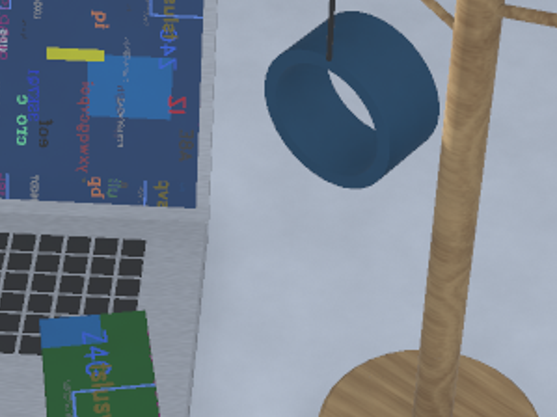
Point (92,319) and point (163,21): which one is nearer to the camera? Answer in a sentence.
In the comparison between point (92,319) and point (163,21), the closer to the camera is point (92,319).
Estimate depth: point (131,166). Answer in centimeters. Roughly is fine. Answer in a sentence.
Point (131,166) appears at a camera distance of 142cm.
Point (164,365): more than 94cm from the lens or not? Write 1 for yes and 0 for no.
1
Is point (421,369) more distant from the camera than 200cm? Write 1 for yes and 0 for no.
0
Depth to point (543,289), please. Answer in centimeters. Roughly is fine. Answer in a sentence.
Point (543,289) sits 141cm from the camera.
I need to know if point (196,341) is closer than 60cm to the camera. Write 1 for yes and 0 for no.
0
